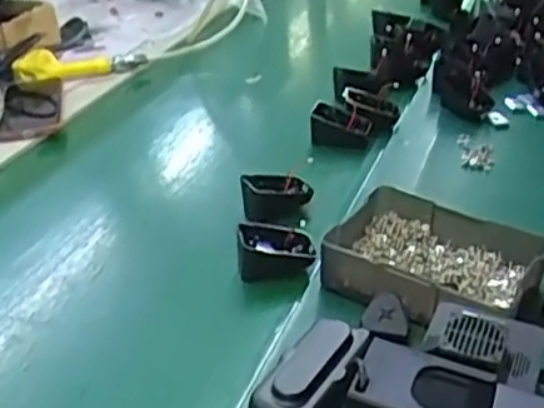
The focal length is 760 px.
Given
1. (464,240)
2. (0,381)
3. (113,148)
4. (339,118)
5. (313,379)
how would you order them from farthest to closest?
(113,148)
(339,118)
(464,240)
(0,381)
(313,379)

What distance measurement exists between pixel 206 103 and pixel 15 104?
26.6cm

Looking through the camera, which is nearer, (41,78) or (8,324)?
(8,324)

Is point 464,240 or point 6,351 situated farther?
point 464,240

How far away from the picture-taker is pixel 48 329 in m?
0.606

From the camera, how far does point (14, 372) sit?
56.8cm

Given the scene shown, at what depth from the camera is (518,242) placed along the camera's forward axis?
2.152ft

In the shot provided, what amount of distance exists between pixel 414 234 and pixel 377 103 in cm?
27.9

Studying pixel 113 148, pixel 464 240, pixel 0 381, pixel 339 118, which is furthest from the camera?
pixel 113 148

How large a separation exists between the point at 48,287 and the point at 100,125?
0.411 metres

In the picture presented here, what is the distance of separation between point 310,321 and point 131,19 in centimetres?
95.2

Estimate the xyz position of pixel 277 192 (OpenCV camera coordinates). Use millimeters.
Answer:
(5, -12, 753)

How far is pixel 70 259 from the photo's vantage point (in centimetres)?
69.7

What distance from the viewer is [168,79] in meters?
1.148

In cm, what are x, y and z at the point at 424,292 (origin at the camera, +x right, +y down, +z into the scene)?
(11.7, 6.8, 57.7)

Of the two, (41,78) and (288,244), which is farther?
(41,78)

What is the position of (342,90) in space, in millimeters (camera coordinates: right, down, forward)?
(88, -142, 945)

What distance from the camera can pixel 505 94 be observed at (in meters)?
0.970

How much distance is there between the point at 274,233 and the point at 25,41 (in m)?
0.560

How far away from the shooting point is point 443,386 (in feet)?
1.505

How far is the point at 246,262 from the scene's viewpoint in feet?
2.179

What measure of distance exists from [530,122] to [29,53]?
2.259ft

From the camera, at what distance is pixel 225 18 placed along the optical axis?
4.274 feet
